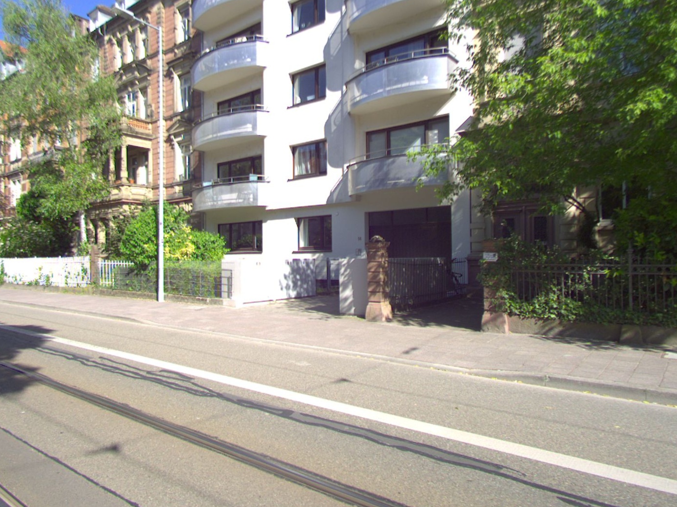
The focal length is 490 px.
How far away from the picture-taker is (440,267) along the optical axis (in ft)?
45.2

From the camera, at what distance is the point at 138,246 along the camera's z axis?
15991 millimetres

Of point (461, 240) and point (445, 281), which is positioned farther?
point (461, 240)

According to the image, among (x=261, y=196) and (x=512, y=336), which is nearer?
(x=512, y=336)

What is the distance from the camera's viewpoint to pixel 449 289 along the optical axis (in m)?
14.1

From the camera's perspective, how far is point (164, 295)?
15332 millimetres

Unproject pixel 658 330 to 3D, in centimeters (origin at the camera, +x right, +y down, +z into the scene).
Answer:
(480, 114, 787)

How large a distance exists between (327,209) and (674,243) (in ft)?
39.9

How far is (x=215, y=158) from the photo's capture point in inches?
886

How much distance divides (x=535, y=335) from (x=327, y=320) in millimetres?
4275

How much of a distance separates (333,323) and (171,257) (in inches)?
308

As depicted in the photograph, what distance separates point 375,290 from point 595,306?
4.01 meters

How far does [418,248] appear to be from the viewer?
16.8m

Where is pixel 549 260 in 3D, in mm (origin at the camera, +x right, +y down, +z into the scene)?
(4212, 132, 10266)

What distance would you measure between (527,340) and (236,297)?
311 inches

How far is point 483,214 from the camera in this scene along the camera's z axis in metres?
15.2

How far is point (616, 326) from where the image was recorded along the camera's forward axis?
8158mm

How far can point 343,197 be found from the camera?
17.9 meters

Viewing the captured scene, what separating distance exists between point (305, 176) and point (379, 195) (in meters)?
3.40

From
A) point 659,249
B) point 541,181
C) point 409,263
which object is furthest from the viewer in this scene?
point 409,263

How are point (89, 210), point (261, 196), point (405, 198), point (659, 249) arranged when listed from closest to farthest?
point (659, 249)
point (405, 198)
point (261, 196)
point (89, 210)

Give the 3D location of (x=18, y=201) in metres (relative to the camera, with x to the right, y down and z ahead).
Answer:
(-21.79, -3.45, 31.09)

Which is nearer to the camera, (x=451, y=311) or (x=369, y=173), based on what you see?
(x=451, y=311)
